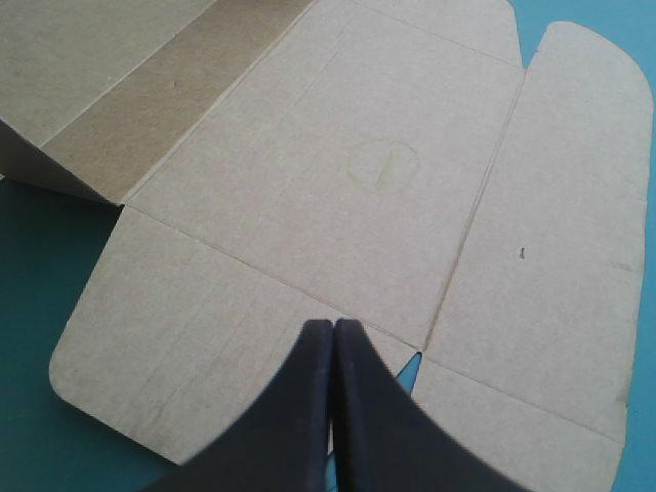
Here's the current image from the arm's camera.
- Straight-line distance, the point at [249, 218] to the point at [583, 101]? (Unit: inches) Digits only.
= 11.0
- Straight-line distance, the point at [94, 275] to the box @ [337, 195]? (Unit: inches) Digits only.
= 5.9
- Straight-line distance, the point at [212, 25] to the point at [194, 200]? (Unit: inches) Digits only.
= 7.7
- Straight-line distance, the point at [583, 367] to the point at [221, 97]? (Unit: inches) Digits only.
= 11.5
